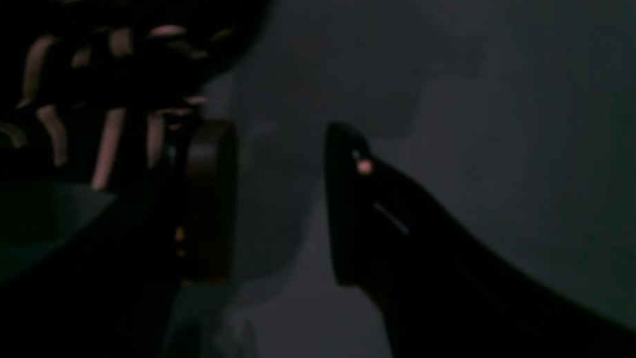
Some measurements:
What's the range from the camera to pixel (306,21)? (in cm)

23.7 centimeters

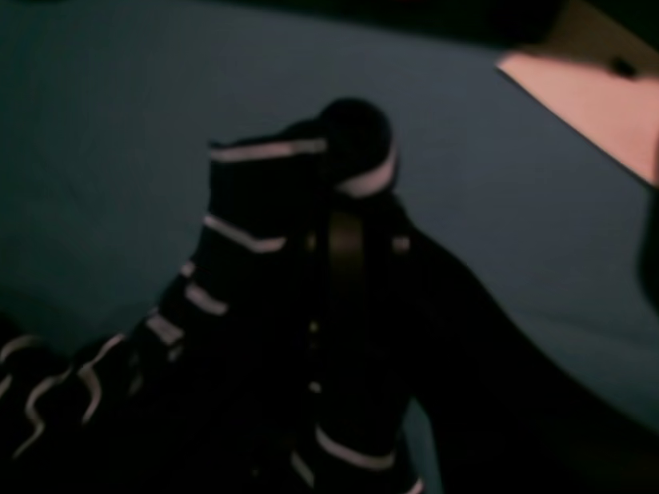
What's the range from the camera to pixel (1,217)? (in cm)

25.4 centimeters

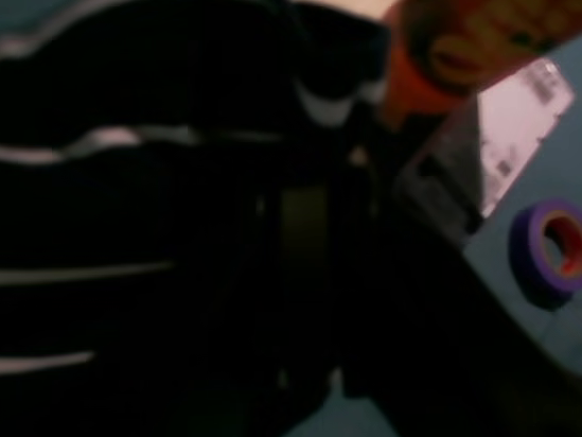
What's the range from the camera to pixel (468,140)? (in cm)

28.4 centimeters

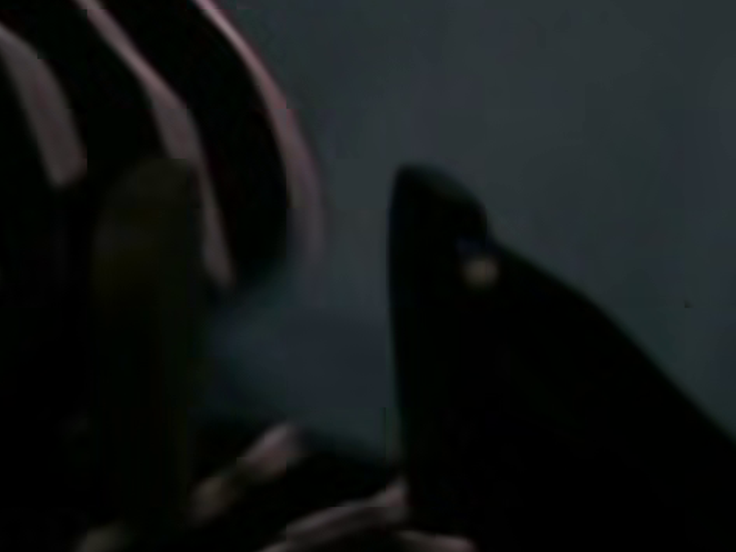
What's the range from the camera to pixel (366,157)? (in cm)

23.4 centimeters

